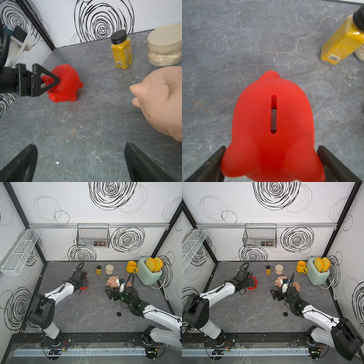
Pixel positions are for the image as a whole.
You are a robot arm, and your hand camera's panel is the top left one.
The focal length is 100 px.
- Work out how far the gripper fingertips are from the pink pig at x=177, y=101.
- 5.8 inches
